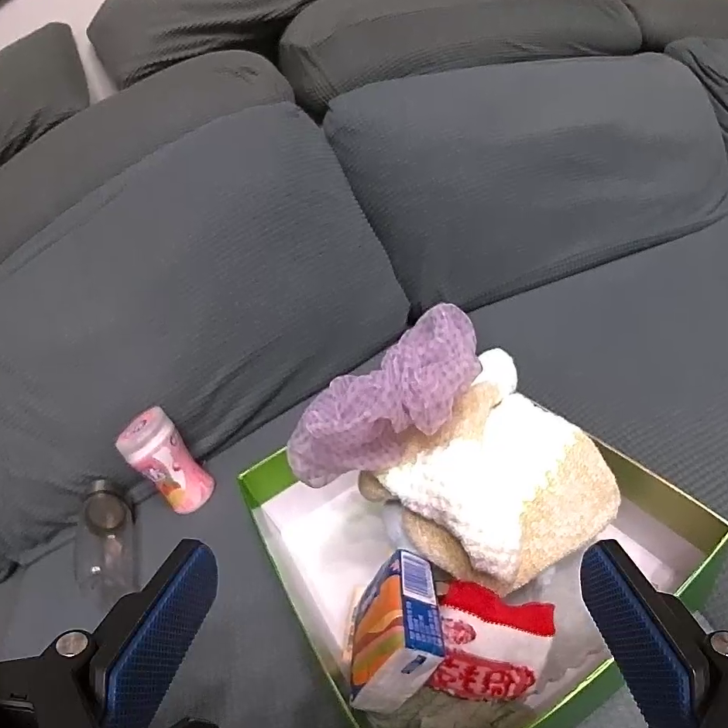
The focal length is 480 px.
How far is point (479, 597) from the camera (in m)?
0.216
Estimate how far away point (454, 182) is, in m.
0.547
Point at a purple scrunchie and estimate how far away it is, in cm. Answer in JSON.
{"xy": [350, 427], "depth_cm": 21.4}
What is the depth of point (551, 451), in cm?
23.0
